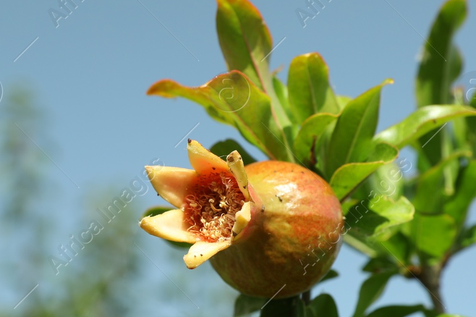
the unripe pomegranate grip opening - 3 centimeters
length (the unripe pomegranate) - 5 centimeters
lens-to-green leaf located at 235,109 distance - 29 centimeters
